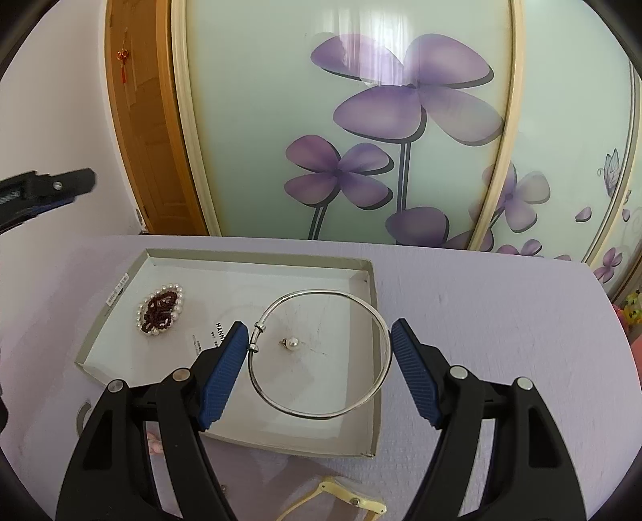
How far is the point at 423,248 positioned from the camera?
0.314m

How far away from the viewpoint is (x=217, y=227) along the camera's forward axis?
72.9cm

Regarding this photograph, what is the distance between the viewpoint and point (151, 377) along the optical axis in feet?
0.577

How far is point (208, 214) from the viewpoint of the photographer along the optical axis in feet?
2.273

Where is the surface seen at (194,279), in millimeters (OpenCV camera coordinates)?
(-150, 23, 266)

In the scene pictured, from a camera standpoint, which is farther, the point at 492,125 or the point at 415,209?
the point at 415,209

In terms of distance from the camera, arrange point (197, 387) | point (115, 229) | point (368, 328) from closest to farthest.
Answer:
1. point (197, 387)
2. point (368, 328)
3. point (115, 229)

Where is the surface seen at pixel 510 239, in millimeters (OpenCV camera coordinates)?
(679, -76, 691)

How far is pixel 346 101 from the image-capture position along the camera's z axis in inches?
18.46

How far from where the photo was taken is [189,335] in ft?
0.703

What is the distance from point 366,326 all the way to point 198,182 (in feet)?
2.046

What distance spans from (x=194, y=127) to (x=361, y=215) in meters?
0.517

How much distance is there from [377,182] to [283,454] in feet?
1.964

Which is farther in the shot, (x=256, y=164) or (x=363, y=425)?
(x=256, y=164)

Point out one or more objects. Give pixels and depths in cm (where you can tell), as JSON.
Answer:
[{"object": "shallow white tray", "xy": [370, 360], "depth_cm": 19.5}, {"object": "single pearl earring", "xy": [291, 343], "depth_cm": 20.8}, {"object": "lilac table", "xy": [501, 320], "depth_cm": 21.9}, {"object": "pale yellow strap", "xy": [341, 497]}, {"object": "thin silver bangle", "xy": [321, 353]}]

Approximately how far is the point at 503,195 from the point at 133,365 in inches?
35.76

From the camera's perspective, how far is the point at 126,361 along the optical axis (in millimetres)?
183

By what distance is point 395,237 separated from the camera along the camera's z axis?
707 mm
